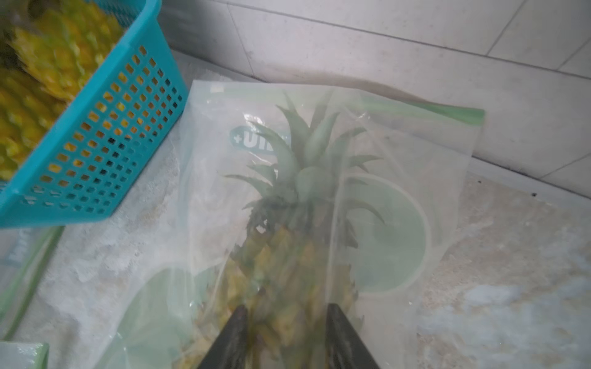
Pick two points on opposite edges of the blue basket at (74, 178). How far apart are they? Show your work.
Actual size ≈ 21.9 cm
Edges: (52, 224), (156, 20)
Apparent size = √((156 - 52)² + (224 - 20)²) = 229 px
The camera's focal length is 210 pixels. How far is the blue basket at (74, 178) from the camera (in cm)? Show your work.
Distance from the camera = focal length × actual size / apparent size = 210 × 21.9 / 229 = 20.1 cm
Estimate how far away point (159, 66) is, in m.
0.229
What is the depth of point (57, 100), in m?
0.221
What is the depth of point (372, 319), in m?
0.176
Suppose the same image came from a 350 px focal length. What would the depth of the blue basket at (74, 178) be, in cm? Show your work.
Distance from the camera = focal length × actual size / apparent size = 350 × 21.9 / 229 = 33.5 cm
